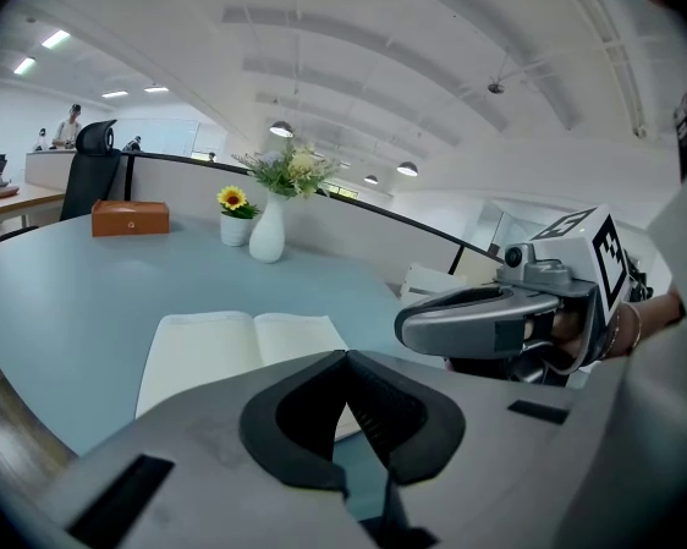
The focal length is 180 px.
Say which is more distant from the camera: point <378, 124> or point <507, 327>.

point <378, 124>

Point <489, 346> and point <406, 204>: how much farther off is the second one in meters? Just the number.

5.18

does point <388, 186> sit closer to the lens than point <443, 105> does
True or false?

false

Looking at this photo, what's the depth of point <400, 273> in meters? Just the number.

0.93

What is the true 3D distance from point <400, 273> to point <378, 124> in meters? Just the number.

4.57

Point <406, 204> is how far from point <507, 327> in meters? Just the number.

5.91

